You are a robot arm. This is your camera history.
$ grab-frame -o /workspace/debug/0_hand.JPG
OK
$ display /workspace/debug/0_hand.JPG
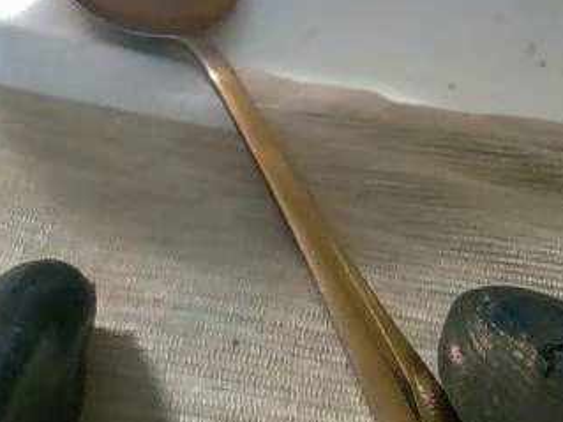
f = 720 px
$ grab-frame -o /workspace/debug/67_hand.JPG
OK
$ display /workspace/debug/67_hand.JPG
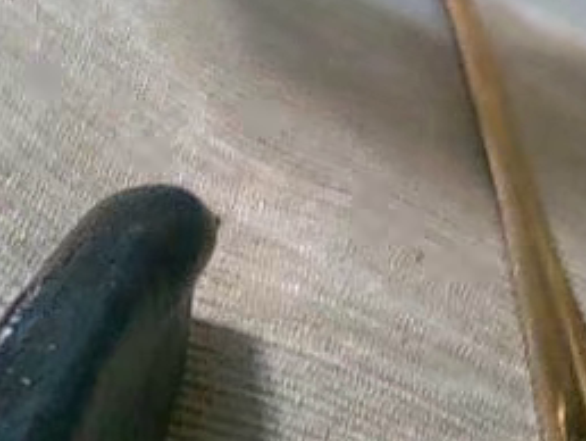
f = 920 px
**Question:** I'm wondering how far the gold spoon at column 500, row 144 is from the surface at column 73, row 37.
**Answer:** 6.4 cm

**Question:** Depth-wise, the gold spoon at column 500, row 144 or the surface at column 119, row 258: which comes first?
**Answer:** the surface at column 119, row 258

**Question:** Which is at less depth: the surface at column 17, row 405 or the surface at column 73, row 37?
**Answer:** the surface at column 17, row 405

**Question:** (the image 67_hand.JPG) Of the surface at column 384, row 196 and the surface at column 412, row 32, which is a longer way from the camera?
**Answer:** the surface at column 412, row 32

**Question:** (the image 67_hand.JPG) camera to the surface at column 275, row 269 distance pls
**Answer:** 11.3 cm

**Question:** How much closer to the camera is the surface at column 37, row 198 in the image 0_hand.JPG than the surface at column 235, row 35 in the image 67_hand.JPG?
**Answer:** 2.1 cm

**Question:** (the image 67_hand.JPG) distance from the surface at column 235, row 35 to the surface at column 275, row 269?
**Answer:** 4.2 cm

